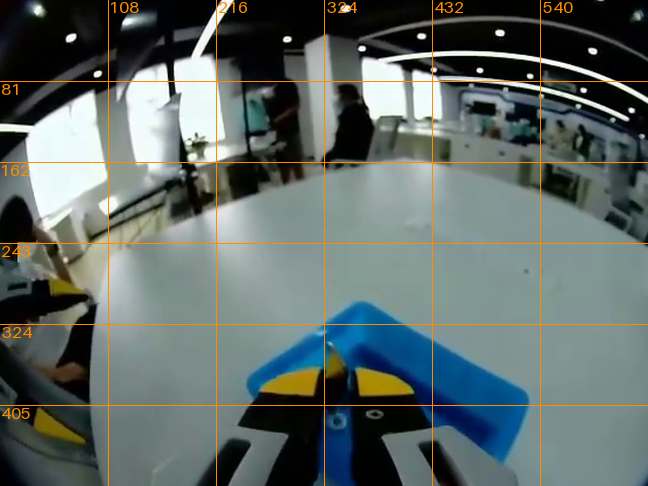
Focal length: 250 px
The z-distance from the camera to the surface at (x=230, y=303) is 304 mm.
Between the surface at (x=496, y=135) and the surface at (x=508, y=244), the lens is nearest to the surface at (x=508, y=244).
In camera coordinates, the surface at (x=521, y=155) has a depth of 1659 mm.
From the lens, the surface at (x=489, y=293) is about 267 mm away.
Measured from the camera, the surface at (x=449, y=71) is 4095 mm away.
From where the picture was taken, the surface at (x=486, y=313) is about 239 mm away.
